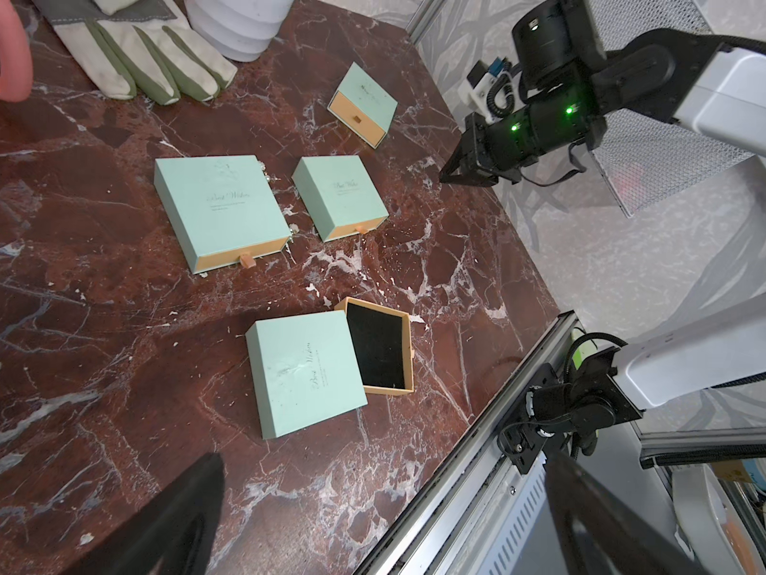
What width must the gripper clear to close on the mint-green jewelry box at (301, 348) in centimetres? Answer in JSON.
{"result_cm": 9.5}
